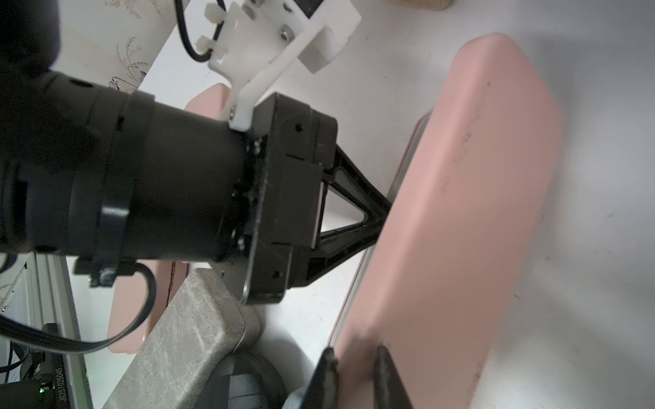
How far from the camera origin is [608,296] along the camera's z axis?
11.9 cm

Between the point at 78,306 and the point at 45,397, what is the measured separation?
96 millimetres

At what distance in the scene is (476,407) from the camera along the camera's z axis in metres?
0.14

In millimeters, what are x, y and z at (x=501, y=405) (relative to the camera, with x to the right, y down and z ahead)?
(82, 88, 130)

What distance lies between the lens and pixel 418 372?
0.10 m

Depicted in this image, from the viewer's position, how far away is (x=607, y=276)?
120mm

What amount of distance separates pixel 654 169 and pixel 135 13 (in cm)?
67.1

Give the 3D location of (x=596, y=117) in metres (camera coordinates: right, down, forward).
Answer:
(0.137, -0.042, 0.136)

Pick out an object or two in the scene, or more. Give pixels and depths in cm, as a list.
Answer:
- bench (648,167): 12.1 cm
- pink case (483,144): 9.9 cm

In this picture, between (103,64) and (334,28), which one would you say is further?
(103,64)

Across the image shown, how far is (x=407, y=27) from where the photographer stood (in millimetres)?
218

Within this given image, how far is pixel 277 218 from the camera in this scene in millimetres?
97

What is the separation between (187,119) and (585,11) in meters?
0.21

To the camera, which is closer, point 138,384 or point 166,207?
point 166,207

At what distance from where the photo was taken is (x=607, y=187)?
0.418 ft

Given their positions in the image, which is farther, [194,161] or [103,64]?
[103,64]

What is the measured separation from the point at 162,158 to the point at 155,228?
2.2 cm

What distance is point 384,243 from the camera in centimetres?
9.7
